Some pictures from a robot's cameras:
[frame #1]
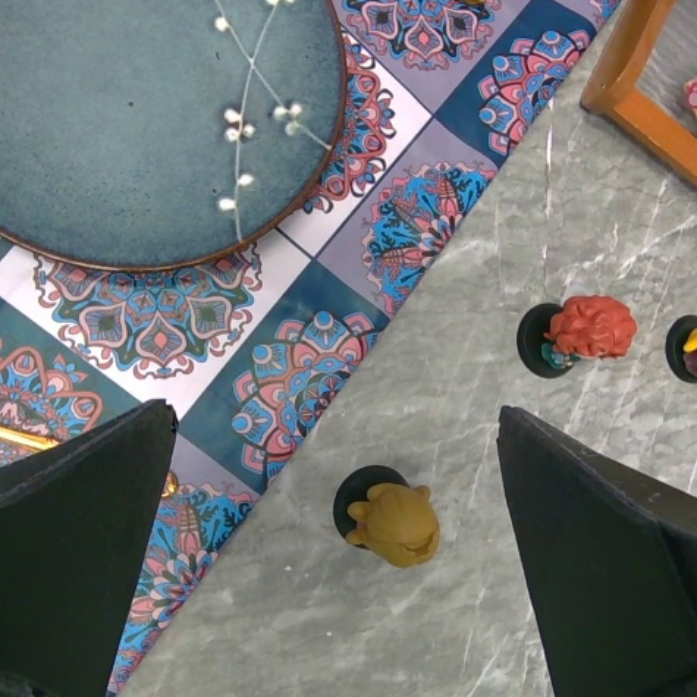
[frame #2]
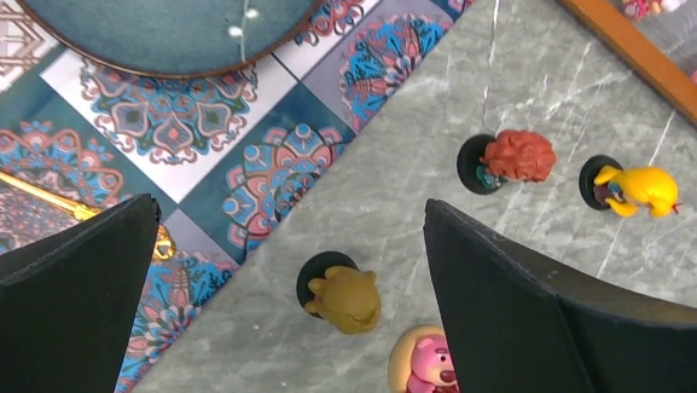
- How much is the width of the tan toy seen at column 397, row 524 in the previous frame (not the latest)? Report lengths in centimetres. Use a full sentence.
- Width-wise, the tan toy seen at column 397, row 524 in the previous frame (not the latest) comes in at 3.8 centimetres.
